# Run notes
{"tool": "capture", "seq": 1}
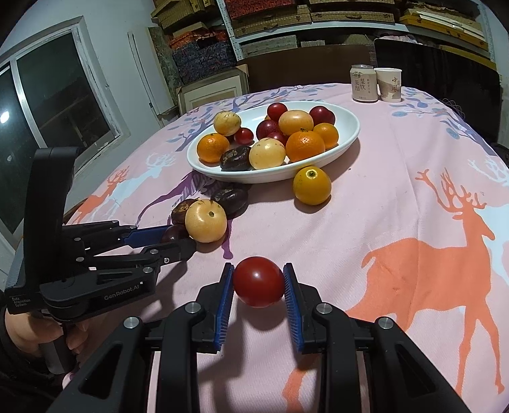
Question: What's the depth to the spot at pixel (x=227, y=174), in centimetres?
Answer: ~21 cm

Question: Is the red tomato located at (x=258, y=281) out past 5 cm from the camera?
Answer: yes

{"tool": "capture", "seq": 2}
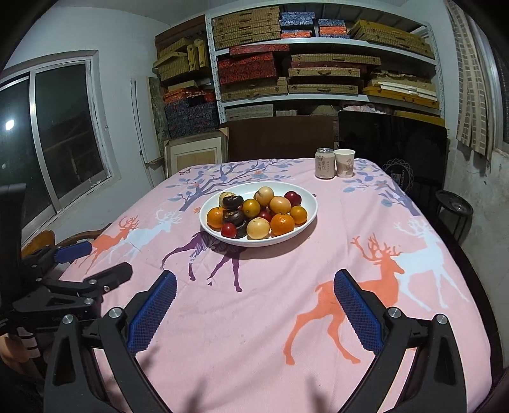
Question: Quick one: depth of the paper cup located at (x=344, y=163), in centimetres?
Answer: ~56 cm

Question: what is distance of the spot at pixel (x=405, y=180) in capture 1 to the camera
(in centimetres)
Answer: ~18 cm

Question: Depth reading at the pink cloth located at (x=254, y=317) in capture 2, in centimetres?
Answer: ~23 cm

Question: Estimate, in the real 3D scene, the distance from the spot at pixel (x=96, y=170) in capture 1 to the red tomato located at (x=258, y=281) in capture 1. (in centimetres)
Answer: ~147 cm

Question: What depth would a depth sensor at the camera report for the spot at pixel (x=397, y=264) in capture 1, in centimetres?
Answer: ~12 cm

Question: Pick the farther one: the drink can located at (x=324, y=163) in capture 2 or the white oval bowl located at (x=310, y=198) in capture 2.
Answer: the drink can

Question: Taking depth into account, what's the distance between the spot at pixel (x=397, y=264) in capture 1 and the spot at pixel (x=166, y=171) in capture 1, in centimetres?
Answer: ~38 cm

